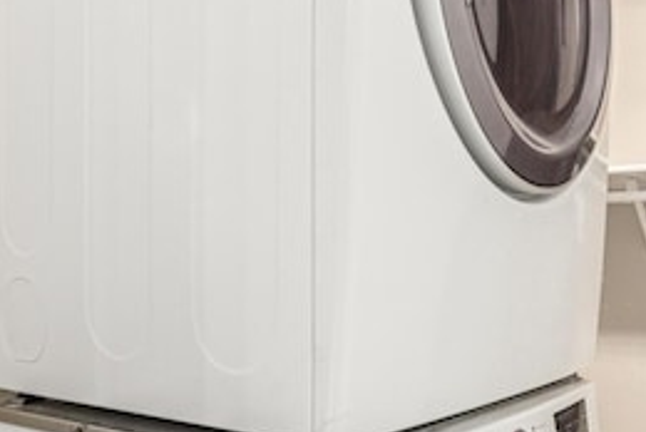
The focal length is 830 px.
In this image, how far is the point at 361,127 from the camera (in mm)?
856

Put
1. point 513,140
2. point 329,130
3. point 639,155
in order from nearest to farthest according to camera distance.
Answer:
point 329,130 < point 513,140 < point 639,155

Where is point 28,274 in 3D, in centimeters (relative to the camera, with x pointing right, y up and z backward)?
(-39, -8, -119)

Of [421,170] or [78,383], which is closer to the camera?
[421,170]

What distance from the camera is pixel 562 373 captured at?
1.24 metres

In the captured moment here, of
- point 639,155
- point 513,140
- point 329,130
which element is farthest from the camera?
point 639,155

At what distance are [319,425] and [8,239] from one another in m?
0.59

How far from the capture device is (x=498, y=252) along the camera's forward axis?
41.3 inches

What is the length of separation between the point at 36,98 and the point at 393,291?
1.93ft

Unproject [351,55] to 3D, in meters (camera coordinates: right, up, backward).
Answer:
(0.03, 0.16, -0.85)

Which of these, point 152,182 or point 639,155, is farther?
point 639,155

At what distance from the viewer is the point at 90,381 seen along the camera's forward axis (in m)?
1.09

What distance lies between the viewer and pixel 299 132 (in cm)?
88

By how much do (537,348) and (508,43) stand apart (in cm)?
43

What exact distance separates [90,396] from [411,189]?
0.50 meters

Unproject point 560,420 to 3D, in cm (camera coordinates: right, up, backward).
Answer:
(35, -30, -118)

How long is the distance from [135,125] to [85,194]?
0.12m

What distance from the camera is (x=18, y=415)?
3.83 feet

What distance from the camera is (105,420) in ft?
3.60

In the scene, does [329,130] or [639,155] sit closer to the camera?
[329,130]

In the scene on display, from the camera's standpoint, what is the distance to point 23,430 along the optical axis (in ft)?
3.80

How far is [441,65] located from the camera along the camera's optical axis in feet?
3.08
